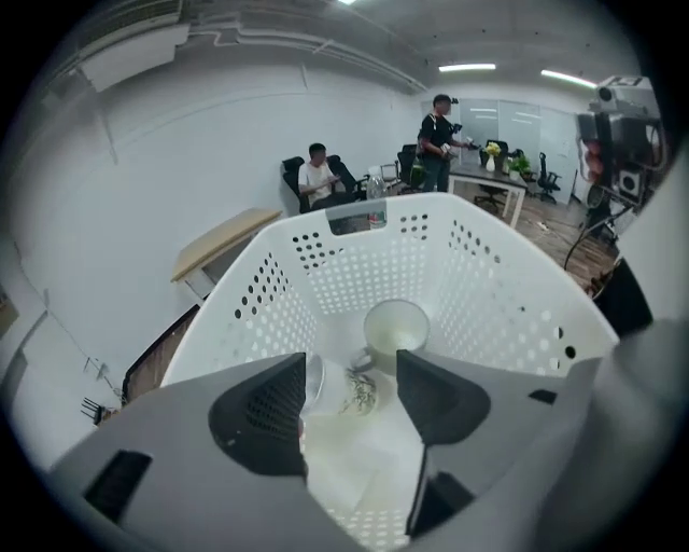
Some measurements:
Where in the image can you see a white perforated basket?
<483, 292>
